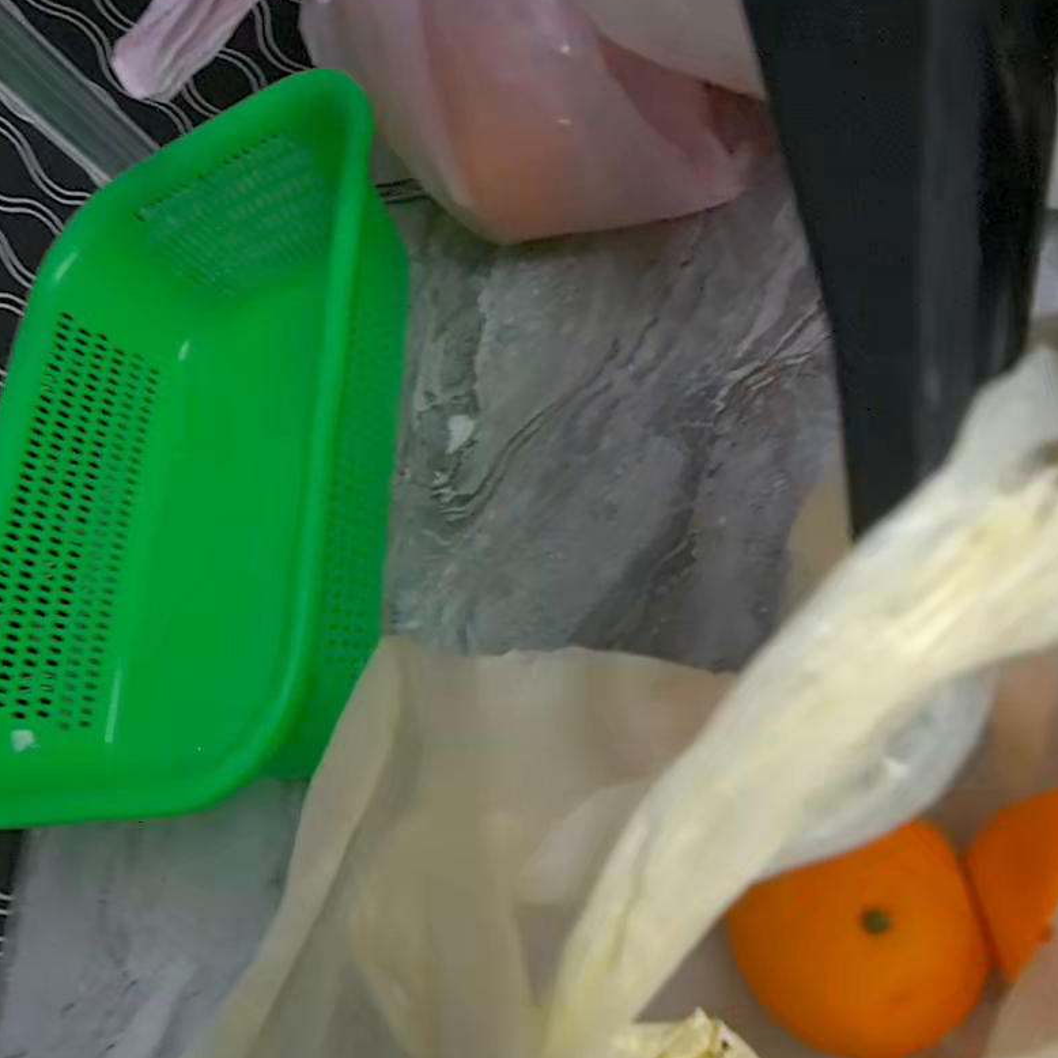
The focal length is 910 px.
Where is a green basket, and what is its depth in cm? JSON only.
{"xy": [161, 630], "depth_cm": 55.4}
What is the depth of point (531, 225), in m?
0.474
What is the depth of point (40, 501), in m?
0.543
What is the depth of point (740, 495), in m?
0.390
